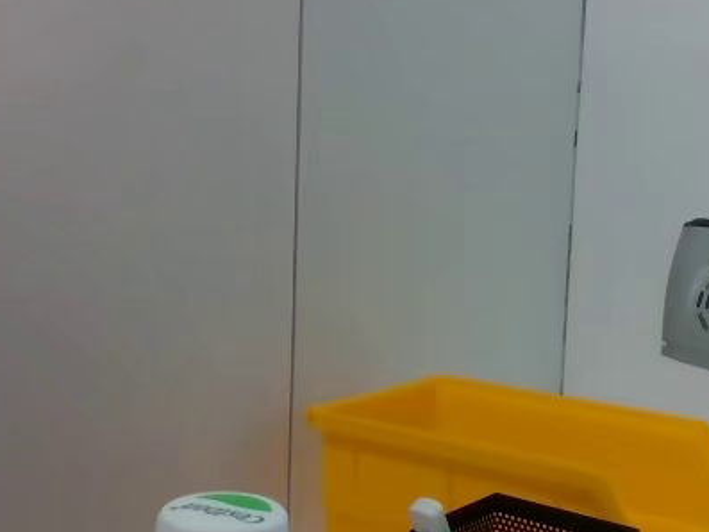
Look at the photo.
front-most of the spot at pixel (147, 349), the spot at pixel (434, 100) - The spot at pixel (147, 349)
front-most of the spot at pixel (140, 145), the spot at pixel (436, 145) - The spot at pixel (140, 145)
the spot at pixel (520, 59) camera range - 883 mm
the spot at pixel (633, 327)/the spot at pixel (72, 459) closer to camera - The spot at pixel (72, 459)
d(the spot at pixel (520, 59), the spot at pixel (72, 459)) - 518 mm
